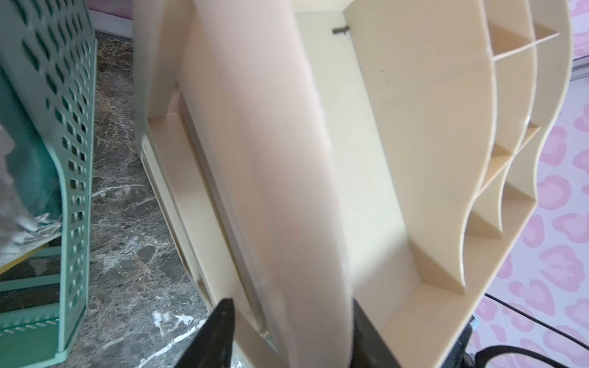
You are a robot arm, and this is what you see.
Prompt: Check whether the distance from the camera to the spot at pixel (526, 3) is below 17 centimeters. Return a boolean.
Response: true

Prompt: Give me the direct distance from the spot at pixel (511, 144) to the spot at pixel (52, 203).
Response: 0.247 meters

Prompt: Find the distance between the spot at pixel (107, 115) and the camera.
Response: 0.251 meters

